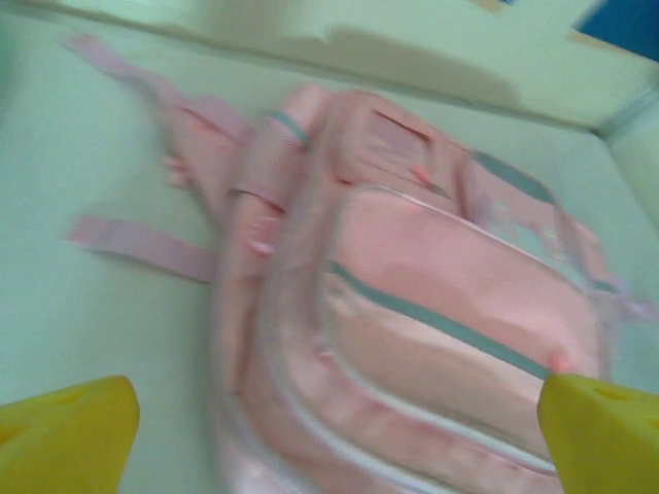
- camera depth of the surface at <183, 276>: 307 millimeters
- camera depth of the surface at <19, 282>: 263 millimeters
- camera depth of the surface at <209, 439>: 264 millimeters
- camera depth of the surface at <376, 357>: 218 millimeters
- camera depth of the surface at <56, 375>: 247 millimeters
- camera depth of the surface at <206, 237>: 329 millimeters
